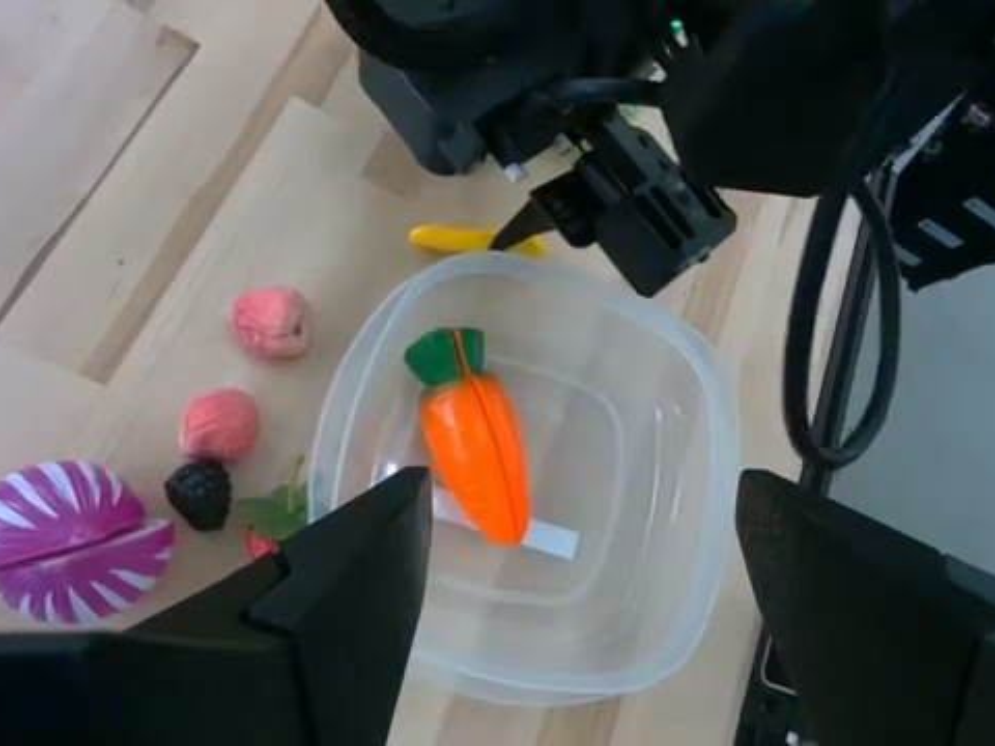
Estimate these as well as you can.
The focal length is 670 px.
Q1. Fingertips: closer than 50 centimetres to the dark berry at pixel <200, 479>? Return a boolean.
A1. true

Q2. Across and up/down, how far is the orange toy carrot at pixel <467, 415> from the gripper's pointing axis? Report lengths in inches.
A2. left by 1.3 and down by 1.9

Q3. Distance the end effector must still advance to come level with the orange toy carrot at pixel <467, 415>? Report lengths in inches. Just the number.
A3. 5.9

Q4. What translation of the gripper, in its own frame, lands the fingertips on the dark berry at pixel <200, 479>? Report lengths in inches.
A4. left by 5.2, down by 2.6 and forward by 4.9

